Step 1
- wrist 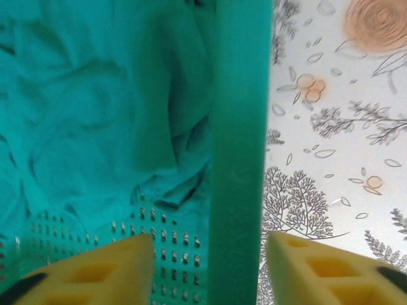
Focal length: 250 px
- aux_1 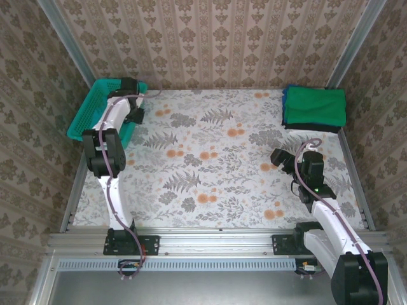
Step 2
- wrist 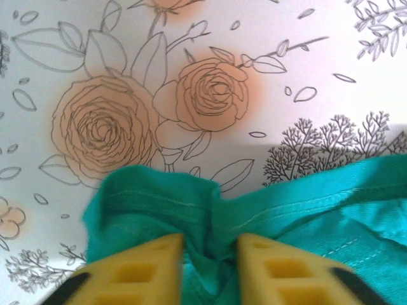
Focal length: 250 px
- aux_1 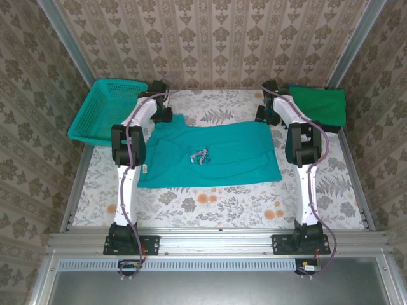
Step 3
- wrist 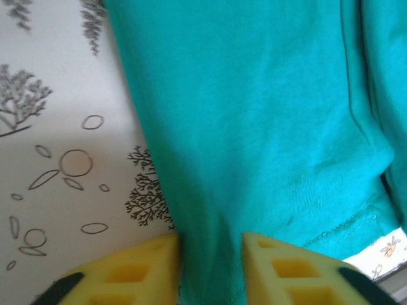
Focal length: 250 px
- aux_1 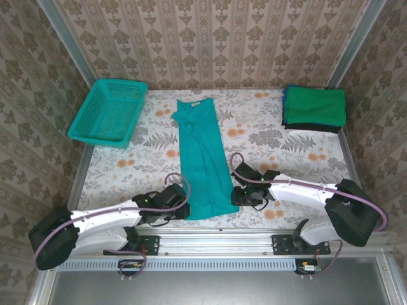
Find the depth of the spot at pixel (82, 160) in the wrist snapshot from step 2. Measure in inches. 4
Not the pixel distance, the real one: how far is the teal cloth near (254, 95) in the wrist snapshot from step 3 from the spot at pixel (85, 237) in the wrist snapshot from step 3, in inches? 3
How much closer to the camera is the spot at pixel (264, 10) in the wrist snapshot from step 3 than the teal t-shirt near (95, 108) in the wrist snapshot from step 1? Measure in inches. 3
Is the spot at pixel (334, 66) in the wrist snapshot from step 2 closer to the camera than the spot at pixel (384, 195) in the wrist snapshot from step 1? yes
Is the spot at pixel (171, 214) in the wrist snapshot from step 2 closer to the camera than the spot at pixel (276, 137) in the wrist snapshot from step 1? yes
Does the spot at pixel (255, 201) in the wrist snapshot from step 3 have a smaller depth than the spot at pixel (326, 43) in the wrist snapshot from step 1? yes
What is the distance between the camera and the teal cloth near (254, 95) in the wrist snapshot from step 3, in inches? 4
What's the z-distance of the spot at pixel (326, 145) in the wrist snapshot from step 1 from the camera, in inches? 6
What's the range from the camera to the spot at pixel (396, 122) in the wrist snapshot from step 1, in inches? 5
